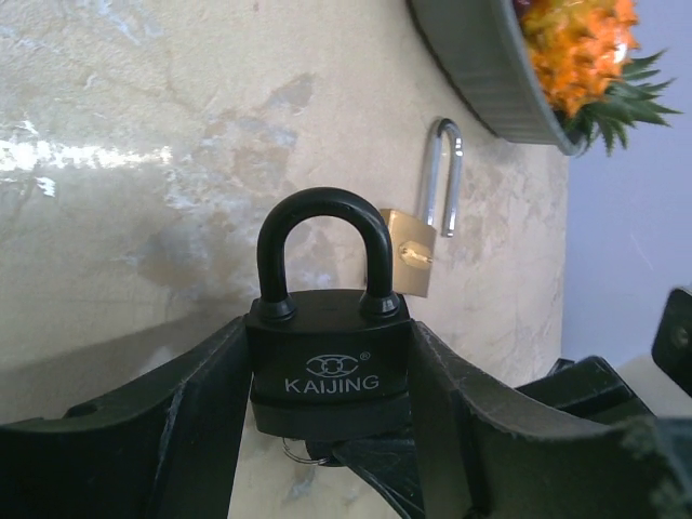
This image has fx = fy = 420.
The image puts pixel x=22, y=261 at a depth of 11.5 centimetres.
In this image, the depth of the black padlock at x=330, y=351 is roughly 12.7 centimetres.
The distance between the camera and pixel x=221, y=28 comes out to 15.6 centimetres.
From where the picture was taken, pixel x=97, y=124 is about 12.6 centimetres away.
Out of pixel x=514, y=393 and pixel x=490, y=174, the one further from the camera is pixel x=490, y=174.
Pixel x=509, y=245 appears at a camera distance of 43.0 centimetres.
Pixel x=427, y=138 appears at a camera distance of 28.2 centimetres.
